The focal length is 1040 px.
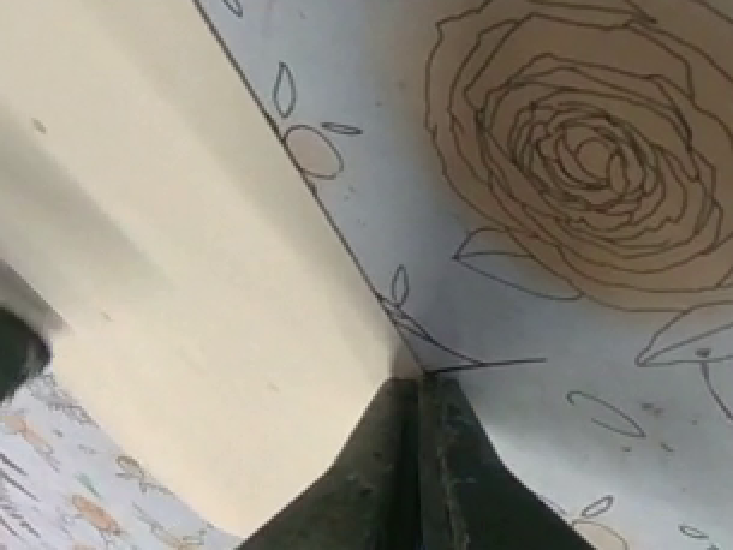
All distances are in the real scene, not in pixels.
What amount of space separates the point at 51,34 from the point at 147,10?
0.020 meters

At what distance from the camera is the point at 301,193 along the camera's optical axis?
5.17 inches

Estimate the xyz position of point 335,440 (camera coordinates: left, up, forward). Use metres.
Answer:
(0.005, -0.028, 0.176)

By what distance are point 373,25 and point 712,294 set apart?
0.146ft

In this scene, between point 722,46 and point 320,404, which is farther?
point 320,404

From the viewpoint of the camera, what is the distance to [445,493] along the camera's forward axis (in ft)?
0.320

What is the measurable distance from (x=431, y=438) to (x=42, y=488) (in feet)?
0.744

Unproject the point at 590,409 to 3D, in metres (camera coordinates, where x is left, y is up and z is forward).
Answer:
(-0.029, -0.017, 0.133)

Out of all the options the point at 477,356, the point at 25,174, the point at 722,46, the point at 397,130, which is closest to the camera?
the point at 722,46

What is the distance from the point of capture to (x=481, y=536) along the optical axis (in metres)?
0.087

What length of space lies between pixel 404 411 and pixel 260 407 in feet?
0.199

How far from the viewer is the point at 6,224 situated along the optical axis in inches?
7.17

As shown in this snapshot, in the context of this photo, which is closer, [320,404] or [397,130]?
[397,130]

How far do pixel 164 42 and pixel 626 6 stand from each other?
5.8cm

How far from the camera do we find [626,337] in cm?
11.9

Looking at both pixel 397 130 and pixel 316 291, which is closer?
pixel 397 130

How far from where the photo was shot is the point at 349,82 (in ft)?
0.369

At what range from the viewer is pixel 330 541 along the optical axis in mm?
87

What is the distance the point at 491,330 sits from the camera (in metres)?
0.132

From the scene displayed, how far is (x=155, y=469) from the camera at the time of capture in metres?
0.239

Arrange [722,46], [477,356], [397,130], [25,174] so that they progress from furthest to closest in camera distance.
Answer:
[25,174]
[477,356]
[397,130]
[722,46]

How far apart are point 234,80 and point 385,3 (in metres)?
0.027

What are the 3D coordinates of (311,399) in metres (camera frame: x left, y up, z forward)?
(0.009, -0.020, 0.170)
